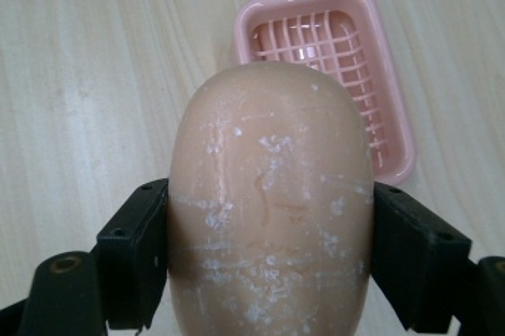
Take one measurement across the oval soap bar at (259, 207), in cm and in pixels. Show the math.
True size ≈ 5.1 cm
Opposite edges: (169, 207), (371, 207)
Size in the image = 371 - 169 = 202 px
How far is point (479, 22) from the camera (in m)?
0.217
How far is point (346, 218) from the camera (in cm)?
7.5
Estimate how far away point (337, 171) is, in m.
0.075
